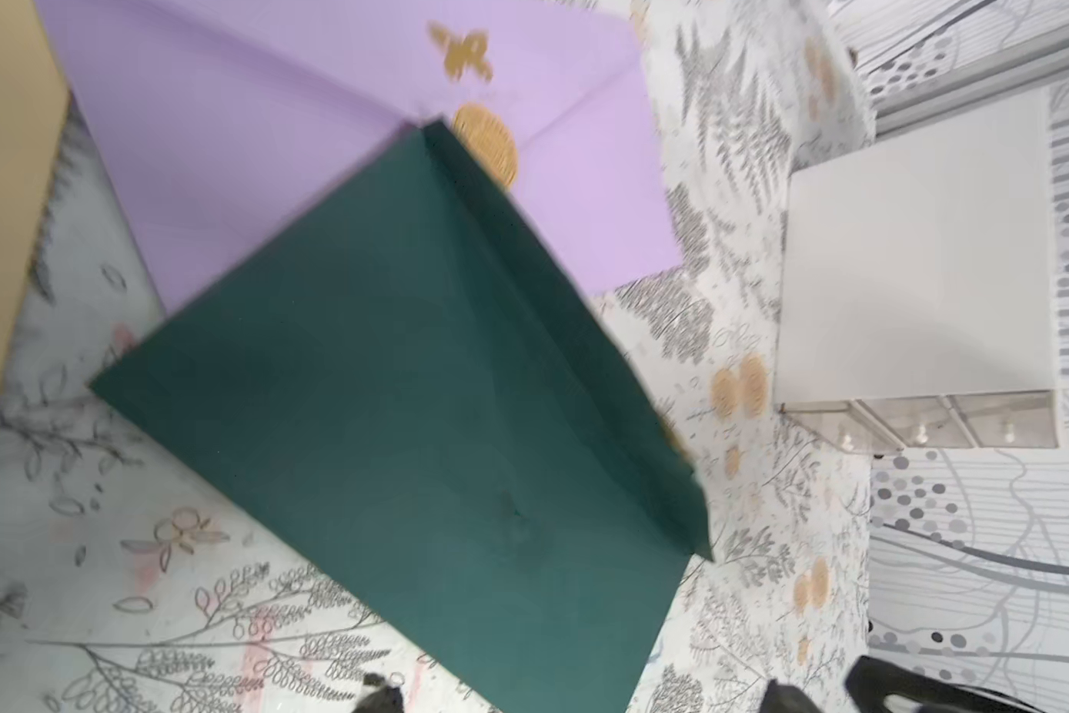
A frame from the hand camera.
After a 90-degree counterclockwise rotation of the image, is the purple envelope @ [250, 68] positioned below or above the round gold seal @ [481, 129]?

below

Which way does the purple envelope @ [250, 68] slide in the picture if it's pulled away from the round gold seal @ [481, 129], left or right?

left

